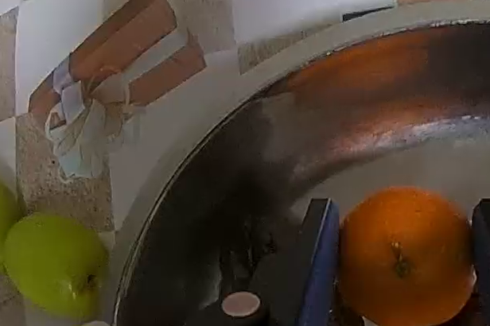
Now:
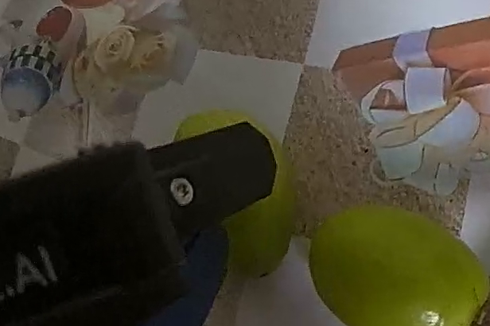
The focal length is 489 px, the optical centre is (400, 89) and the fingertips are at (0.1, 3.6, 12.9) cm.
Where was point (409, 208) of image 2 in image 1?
[80, 195]
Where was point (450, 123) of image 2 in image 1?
[90, 121]
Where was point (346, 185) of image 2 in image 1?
[49, 191]
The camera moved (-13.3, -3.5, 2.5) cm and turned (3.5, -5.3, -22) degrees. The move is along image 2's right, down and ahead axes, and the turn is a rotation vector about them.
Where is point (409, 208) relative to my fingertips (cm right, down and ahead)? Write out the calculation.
In image 1: (80, 195)
Lens distortion: too large to triangulate
Depth by eye ≈ 16.0 cm
Right of the camera = (x − centre x) × depth ÷ focal length = (409 − 400) × 16.0 ÷ 489 = 0.3 cm
Down from the camera = (y − centre y) × depth ÷ focal length = (208 − 89) × 16.0 ÷ 489 = 3.9 cm
Offset = (right, down, depth) − fingertips = (0.3, 3.9, 16.0) − (0.1, 3.6, 12.9) = (0.2, 0.3, 3.1) cm
Between the fingers? no
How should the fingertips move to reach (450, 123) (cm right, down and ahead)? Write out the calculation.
In image 1: (90, 121)
Lens distortion: too large to triangulate
Depth by eye ≈ 16.9 cm
Right of the camera = (x − centre x) × depth ÷ focal length = (450 − 400) × 16.9 ÷ 489 = 1.7 cm
Down from the camera = (y − centre y) × depth ÷ focal length = (123 − 89) × 16.9 ÷ 489 = 1.2 cm
Offset = (right, down, depth) − fingertips = (1.7, 1.2, 16.9) − (0.1, 3.6, 12.9) = (1.6, -2.4, 4.0) cm
Between the fingers? no
